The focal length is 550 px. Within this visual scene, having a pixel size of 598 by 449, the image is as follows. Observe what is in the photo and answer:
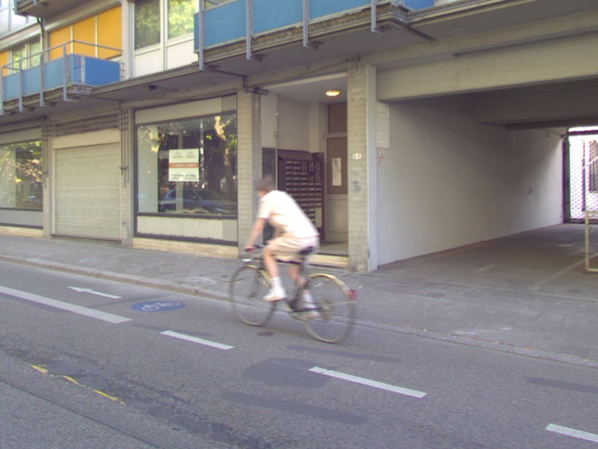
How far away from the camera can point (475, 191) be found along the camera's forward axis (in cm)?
1327

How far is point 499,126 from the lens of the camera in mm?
14602

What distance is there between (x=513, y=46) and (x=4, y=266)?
10779mm

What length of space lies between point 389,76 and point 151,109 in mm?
5934

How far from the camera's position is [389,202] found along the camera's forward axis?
9937mm

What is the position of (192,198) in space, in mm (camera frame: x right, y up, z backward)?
(-3949, 944, -20067)

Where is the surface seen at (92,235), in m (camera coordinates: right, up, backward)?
(-5.56, -0.30, -14.34)

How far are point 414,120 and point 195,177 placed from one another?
4701 mm

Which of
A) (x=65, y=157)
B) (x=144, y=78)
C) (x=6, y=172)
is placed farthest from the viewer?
(x=6, y=172)

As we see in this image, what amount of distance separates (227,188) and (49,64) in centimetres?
1005

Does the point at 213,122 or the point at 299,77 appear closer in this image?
the point at 299,77

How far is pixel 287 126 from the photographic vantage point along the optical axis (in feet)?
38.9

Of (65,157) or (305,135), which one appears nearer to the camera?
(305,135)

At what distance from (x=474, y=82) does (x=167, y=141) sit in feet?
37.3

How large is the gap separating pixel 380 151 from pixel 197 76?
3.79 meters

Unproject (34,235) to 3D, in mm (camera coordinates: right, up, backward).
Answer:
(-8106, -343, -16148)

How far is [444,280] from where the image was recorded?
28.0ft

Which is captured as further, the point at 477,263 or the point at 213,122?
the point at 213,122

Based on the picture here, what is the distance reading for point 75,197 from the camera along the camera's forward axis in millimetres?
14705

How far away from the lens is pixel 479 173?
1352cm

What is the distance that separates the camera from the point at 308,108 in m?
12.4

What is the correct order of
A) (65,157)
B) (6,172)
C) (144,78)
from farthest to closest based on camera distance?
(6,172) > (65,157) > (144,78)

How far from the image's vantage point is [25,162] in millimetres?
22656
